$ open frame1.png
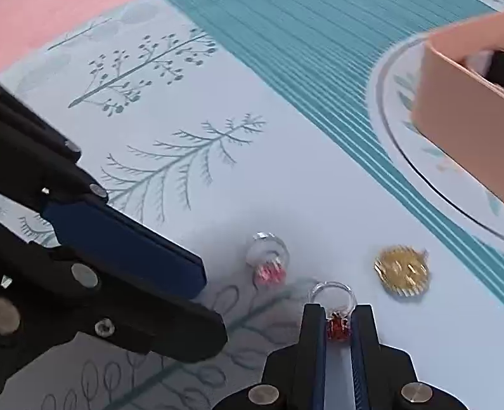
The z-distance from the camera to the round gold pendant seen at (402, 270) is 13 centimeters.
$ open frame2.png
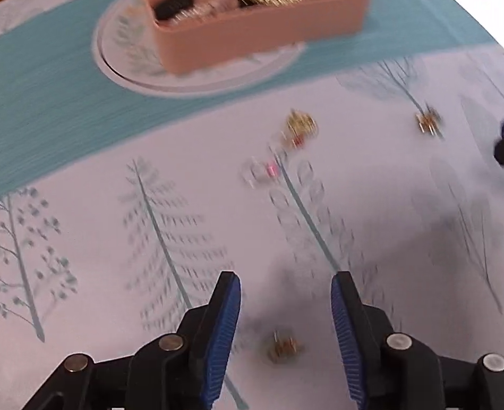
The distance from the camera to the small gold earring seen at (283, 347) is 17 centimeters.
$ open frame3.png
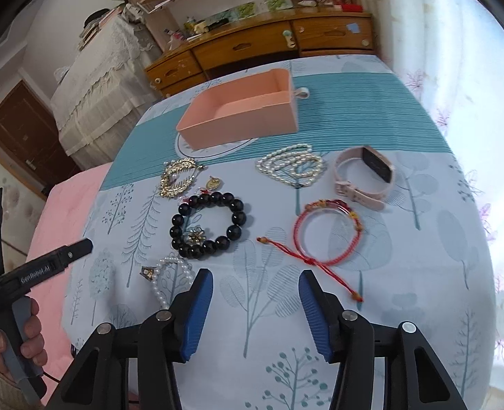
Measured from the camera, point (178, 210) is 26 centimeters away.
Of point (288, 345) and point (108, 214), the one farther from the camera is point (108, 214).
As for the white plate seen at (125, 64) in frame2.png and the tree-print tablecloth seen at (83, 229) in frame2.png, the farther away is the white plate.
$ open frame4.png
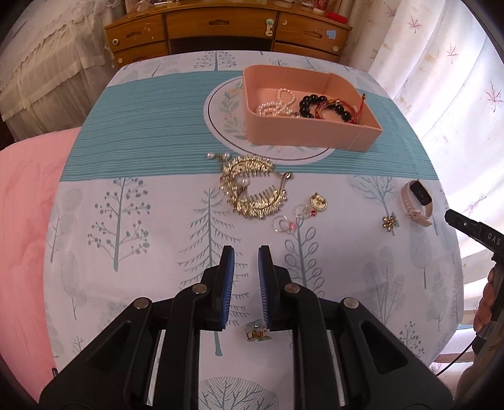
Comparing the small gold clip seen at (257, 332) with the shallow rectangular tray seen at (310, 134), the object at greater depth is the shallow rectangular tray.
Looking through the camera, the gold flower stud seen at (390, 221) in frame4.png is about 19 centimeters away.
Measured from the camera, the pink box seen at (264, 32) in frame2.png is 22 centimeters away.
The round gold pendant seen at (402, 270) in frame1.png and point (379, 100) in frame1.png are 10 centimeters apart.
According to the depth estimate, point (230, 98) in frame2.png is 23 centimeters from the camera.
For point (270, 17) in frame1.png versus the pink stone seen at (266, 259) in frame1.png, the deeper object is point (270, 17) in frame1.png.
